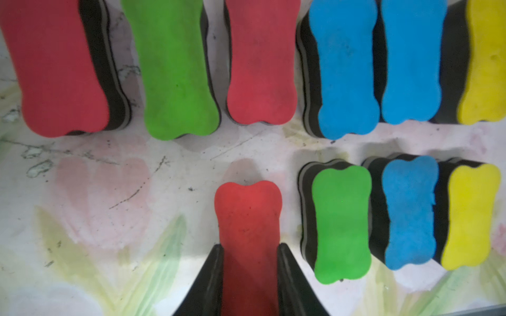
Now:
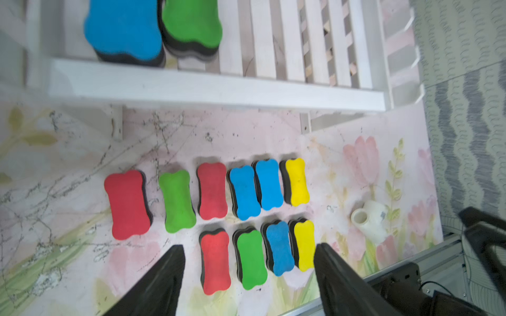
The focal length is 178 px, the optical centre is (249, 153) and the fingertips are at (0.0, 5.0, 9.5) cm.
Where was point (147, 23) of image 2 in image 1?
out of view
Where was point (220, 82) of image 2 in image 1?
out of view
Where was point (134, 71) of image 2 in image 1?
out of view
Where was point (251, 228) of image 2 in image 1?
[343, 163]
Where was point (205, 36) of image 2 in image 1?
out of view
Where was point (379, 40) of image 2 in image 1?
out of view
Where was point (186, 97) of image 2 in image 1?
out of view
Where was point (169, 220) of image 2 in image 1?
[152, 108]
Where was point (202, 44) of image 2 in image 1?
out of view
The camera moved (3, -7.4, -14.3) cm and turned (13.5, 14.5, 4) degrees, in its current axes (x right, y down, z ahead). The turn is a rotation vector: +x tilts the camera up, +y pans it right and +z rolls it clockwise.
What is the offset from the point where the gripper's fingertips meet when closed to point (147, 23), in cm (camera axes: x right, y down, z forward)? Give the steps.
In image 1: out of view, so can't triangulate
Estimated depth ≈ 10.6 cm
Right of the camera ≈ -6.1 cm
Down from the camera ≈ -7.3 cm
From the fingertips = (right, down, depth) - fingertips = (-6.1, -7.3, 10.6) - (0.0, 5.0, 9.5) = (-6.1, -12.3, 1.1) cm
Would closing now pinch that exact spot? no
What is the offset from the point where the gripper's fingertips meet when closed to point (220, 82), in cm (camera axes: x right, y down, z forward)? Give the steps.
In image 1: out of view, so can't triangulate
Estimated depth ≈ 12.7 cm
Right of the camera ≈ -2.1 cm
Down from the camera ≈ -4.8 cm
From the fingertips = (right, down, depth) - fingertips = (-2.1, -4.8, 12.7) - (0.0, 5.0, 9.5) = (-2.1, -9.8, 3.2) cm
Would closing now pinch that exact spot? no
